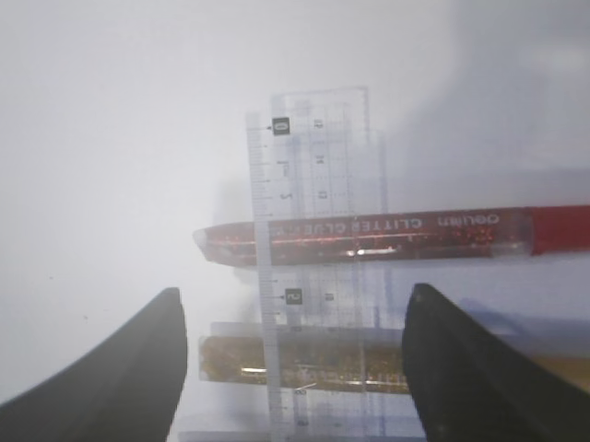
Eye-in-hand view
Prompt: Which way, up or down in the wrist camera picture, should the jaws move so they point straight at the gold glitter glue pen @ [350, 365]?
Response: down

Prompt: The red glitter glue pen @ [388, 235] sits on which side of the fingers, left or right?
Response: right

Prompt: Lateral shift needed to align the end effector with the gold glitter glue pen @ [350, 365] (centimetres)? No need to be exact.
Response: right by 2

